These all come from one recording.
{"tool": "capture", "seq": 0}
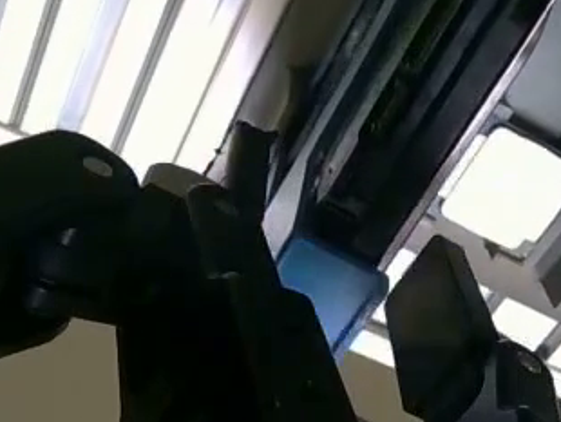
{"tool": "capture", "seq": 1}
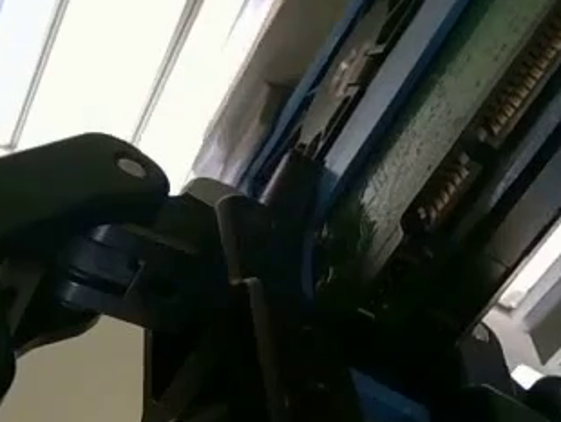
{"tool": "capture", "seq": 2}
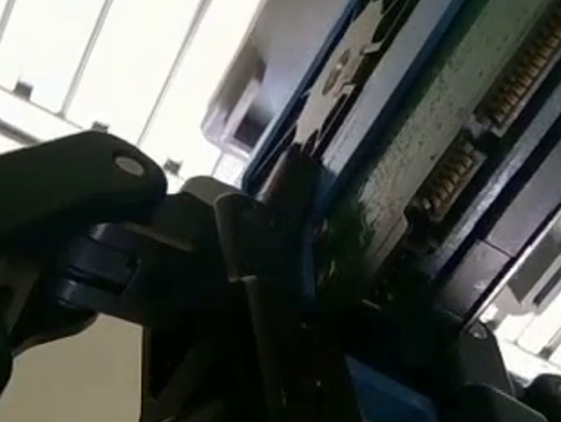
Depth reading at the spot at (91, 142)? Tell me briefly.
Around 4.5 inches.

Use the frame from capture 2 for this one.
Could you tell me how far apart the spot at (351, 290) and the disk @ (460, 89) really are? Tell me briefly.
My estimate is 1.5 inches.

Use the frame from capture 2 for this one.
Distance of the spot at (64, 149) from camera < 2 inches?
no

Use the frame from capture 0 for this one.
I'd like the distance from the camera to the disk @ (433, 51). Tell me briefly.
Approximately 4.7 inches.

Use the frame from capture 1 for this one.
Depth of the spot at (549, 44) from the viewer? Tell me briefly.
About 4.1 inches from the camera.

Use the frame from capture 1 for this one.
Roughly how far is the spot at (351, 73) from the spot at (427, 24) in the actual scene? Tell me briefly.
approx 1.5 inches

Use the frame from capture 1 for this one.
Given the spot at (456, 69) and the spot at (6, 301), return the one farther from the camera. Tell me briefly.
the spot at (456, 69)

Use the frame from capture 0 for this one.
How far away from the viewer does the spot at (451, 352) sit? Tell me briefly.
About 5.0 inches from the camera.

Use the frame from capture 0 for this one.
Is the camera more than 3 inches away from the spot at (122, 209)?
yes

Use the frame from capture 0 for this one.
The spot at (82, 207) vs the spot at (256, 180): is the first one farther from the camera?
no

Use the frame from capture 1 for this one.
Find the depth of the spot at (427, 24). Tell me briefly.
Looks like 5.3 inches.

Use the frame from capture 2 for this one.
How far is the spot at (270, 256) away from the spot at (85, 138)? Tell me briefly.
1.4 inches or so.

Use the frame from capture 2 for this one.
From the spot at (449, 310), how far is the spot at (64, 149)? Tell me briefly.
roughly 2.6 inches

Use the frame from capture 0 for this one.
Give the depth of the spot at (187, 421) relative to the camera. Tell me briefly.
About 3.2 inches from the camera.

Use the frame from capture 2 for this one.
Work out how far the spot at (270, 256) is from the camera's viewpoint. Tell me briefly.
That's 4.5 inches.

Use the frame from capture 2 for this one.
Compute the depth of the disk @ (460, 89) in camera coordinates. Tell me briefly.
Approximately 4.6 inches.

